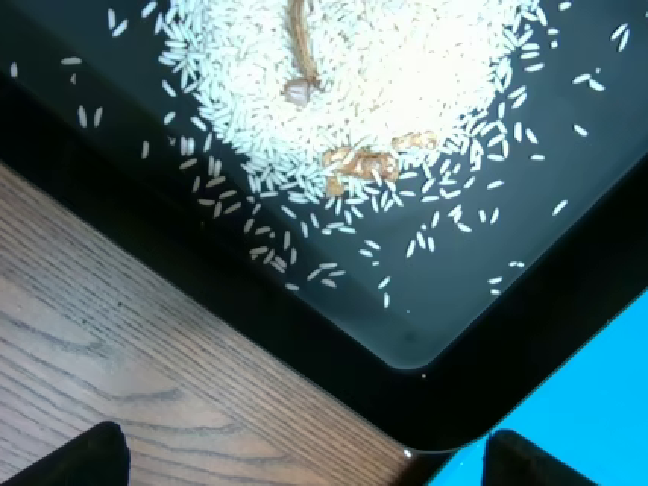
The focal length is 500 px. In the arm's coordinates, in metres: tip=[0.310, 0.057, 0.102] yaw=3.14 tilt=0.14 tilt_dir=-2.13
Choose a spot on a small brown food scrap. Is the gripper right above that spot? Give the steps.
Small brown food scrap: pixel (416, 138)
Going straight down, the gripper lands at: (287, 270)
Error right in the image ≈ 0.047 m
Error up in the image ≈ 0.051 m
Image right, in the arm's axes = (cos(yaw), sin(yaw)) = (cos(3.14), sin(3.14)) = (-1.000, 0.002)
Image up, in the arm's axes = (-sin(yaw), cos(yaw)) = (-0.002, -1.000)
Move = error right × image right + error up × image up = 0.047 × (-1.000, 0.002) + 0.051 × (-0.002, -1.000) = (-0.047, -0.051) m
Goal = tip + move = (0.310, 0.057) + (-0.047, -0.051) = (0.263, 0.006) m
Distance to move = √((-0.047)² + (-0.051)²) = 0.069 m
Lined up (within 0.02 m)? 0.069 ≥ 0.02, so no
